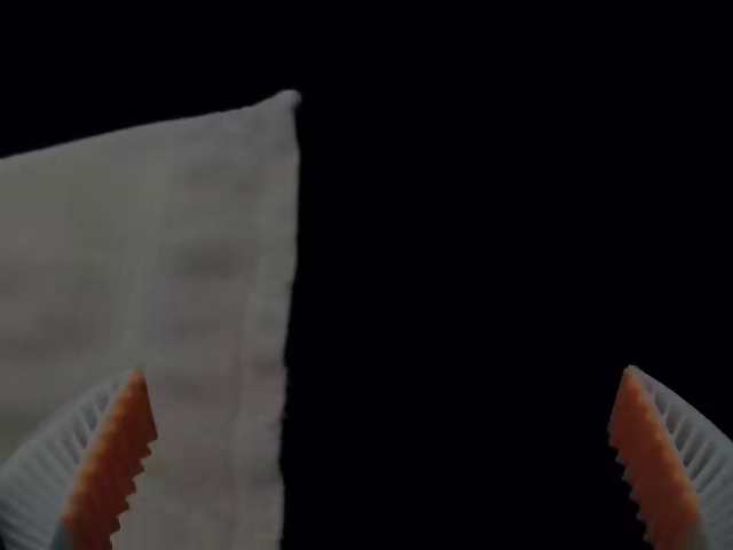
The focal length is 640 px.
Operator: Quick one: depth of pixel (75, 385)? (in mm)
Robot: Depth: 237 millimeters.
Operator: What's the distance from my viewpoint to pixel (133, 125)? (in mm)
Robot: About 286 millimeters.
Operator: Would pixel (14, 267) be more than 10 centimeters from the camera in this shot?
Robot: yes
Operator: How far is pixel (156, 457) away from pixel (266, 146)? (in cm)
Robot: 13.5 centimeters or so.
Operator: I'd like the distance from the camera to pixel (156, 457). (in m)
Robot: Close to 0.218 meters.
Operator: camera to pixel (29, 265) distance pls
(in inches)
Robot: Estimated at 10.5 inches.
